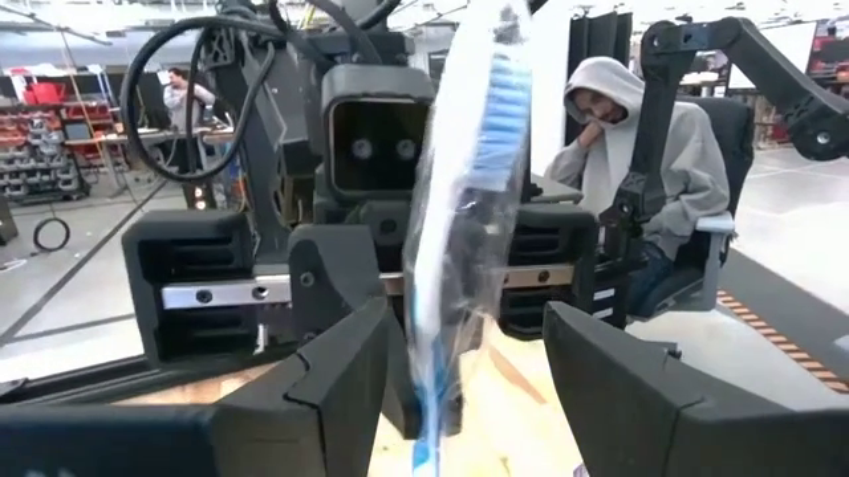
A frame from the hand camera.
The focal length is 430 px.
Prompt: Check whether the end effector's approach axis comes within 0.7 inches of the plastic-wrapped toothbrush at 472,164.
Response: No

